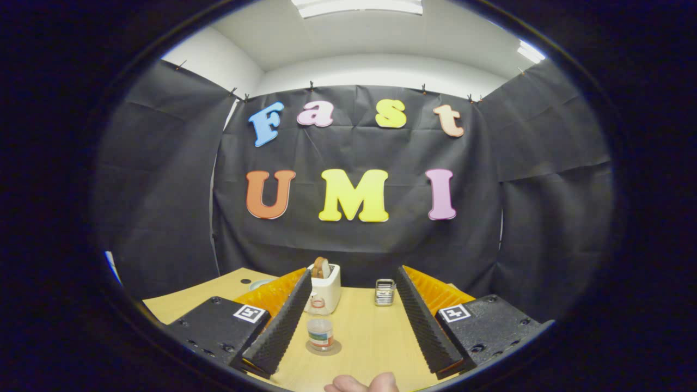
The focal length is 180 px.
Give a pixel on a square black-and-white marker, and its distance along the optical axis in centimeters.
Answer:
(249, 313), 6.1 centimeters

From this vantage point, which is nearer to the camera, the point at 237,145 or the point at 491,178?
the point at 491,178

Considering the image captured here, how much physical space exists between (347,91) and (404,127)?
523mm

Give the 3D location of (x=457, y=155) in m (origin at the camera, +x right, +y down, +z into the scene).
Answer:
(0.568, -0.294, 0.828)

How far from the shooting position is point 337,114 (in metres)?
0.986

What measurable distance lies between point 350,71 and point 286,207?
1.357 m

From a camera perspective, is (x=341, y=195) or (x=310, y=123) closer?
(x=341, y=195)

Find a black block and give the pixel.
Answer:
[217,329]

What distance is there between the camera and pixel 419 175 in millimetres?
859

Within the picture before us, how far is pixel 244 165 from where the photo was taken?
3.282 ft

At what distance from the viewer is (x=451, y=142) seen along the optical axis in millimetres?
860

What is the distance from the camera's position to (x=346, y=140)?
947 millimetres

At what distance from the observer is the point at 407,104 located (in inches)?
37.22

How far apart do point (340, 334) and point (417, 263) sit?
0.541 metres

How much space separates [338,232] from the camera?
2.767 ft

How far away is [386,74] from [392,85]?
19.6 cm

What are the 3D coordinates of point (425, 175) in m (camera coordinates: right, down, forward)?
(0.363, -0.162, 0.852)

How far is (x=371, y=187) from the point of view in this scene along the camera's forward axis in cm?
87.4
